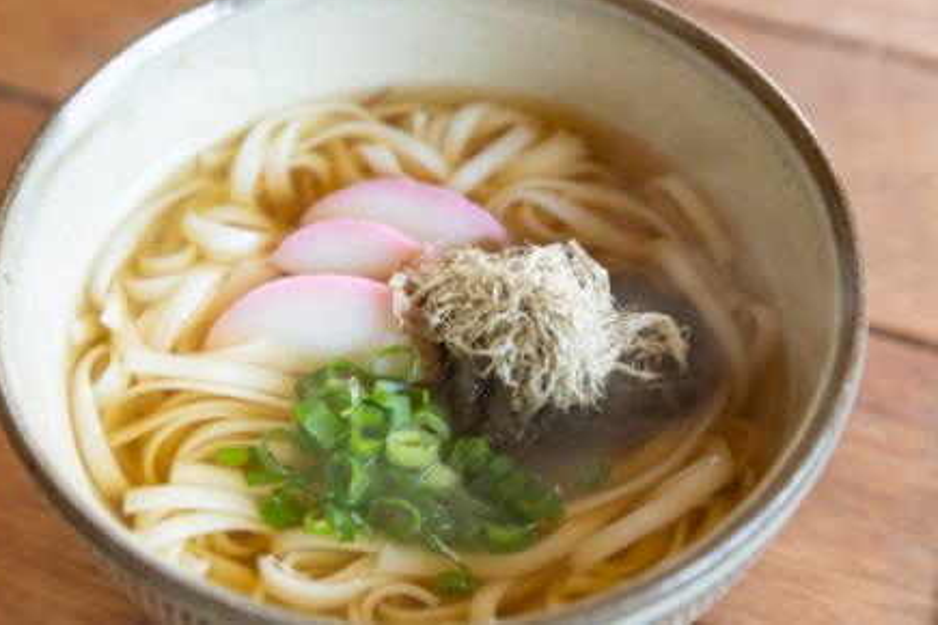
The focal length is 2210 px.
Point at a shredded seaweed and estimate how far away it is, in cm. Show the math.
Pixel: (533, 324)
Edge pixels: (393, 287), (684, 365)
Apparent size = √((684 - 393)² + (365 - 287)²) = 301 px
Physical size ≈ 6.6 cm
Distance from the camera = focal length · physical size / apparent size = 2210 · 6.6 / 301 = 48.5 cm
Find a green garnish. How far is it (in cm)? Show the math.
Pixel: (393, 468)
Edge pixels: (229, 447), (553, 520)
Apparent size = √((553 - 229)² + (520 - 447)²) = 332 px
Physical size ≈ 7.1 cm
Distance from the camera = focal length · physical size / apparent size = 2210 · 7.1 / 332 = 47.3 cm
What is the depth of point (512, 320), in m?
0.483
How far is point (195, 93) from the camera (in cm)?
52.2
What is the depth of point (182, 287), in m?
0.517
